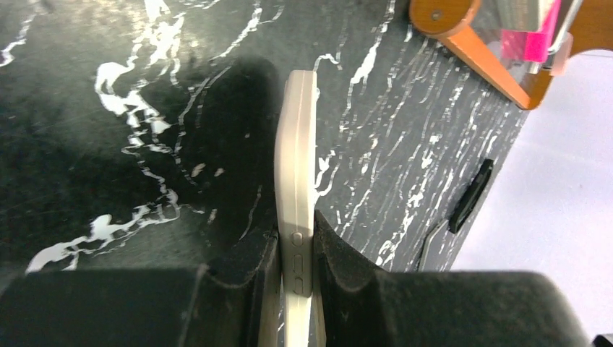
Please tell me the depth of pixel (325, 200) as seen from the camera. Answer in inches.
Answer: 9.1 inches
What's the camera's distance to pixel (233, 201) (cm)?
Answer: 16.5 centimeters
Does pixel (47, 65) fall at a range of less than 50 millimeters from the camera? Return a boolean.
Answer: False
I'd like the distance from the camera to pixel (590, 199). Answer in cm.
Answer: 68.1 centimeters
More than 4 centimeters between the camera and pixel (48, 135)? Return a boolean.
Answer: True
